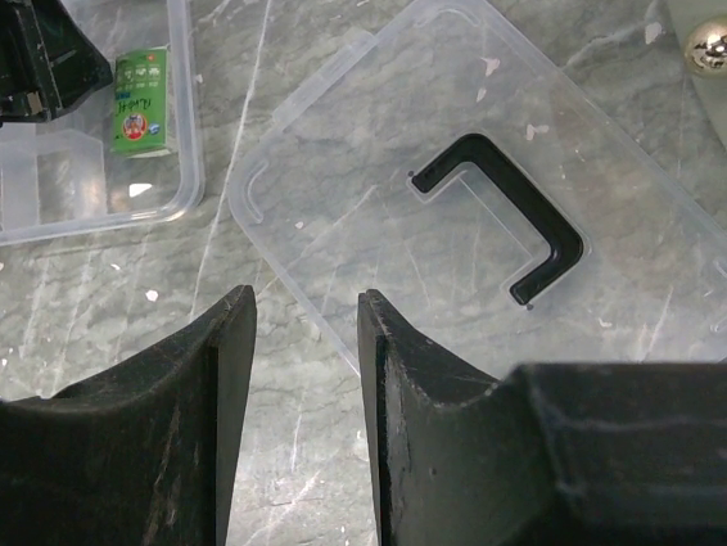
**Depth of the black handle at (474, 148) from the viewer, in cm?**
Roughly 24.0 centimetres

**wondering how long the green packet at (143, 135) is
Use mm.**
Roughly 60 millimetres

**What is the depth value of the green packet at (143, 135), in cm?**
Roughly 27.9 centimetres

